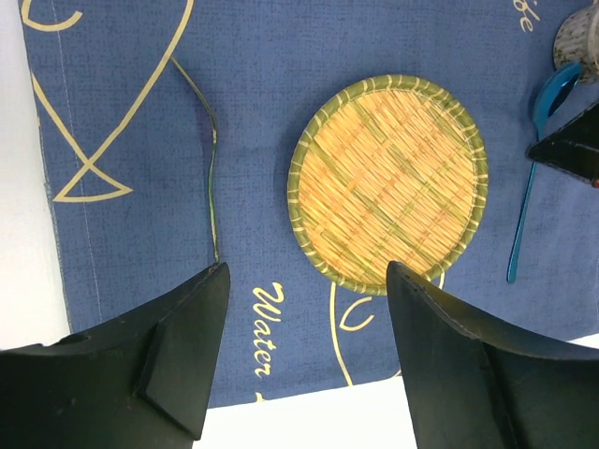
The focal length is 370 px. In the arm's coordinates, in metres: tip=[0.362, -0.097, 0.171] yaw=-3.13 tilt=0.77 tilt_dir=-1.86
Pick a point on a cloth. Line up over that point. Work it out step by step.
Cloth: at (125, 125)
Going straight down, the gripper lands at: (256, 223)
Error right in the image ≈ -0.092 m
Error up in the image ≈ 0.073 m
Image right, in the arm's axes = (cos(yaw), sin(yaw)) = (cos(-3.13), sin(-3.13)) = (-1.000, -0.012)
Image up, in the arm's axes = (-sin(yaw), cos(yaw)) = (0.012, -1.000)
Move = error right * image right + error up * image up = -0.092 * (-1.000, -0.012) + 0.073 * (0.012, -1.000) = (0.093, -0.072) m
New position = tip + move = (0.362, -0.097) + (0.093, -0.072) = (0.455, -0.169) m
Distance to move = sqrt(0.093^2 + (-0.072)^2) = 0.118 m
Lined up before moving (within 0.02 m)? 0.118 >= 0.02, so no
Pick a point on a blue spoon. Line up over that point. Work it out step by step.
Blue spoon: at (562, 81)
Going straight down, the gripper lands at: (256, 223)
Error right in the image ≈ 0.267 m
Error up in the image ≈ 0.118 m
Image right, in the arm's axes = (cos(yaw), sin(yaw)) = (cos(-3.13), sin(-3.13)) = (-1.000, -0.012)
Image up, in the arm's axes = (-sin(yaw), cos(yaw)) = (0.012, -1.000)
Move = error right * image right + error up * image up = 0.267 * (-1.000, -0.012) + 0.118 * (0.012, -1.000) = (-0.266, -0.121) m
New position = tip + move = (0.362, -0.097) + (-0.266, -0.121) = (0.096, -0.218) m
Distance to move = sqrt((-0.266)^2 + (-0.121)^2) = 0.292 m
Lined up before moving (within 0.02 m)? 0.292 >= 0.02, so no
